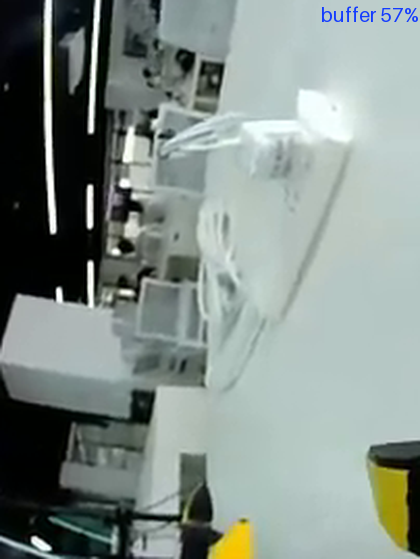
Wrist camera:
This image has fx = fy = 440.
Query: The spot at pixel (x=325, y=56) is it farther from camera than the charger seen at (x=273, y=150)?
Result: Yes
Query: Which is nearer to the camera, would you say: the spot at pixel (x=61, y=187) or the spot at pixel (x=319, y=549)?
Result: The spot at pixel (x=319, y=549)
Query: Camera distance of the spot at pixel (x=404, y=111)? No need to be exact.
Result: 23 cm
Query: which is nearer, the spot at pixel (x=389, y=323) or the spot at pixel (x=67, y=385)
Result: The spot at pixel (x=389, y=323)
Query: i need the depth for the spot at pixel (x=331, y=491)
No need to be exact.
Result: 27 cm
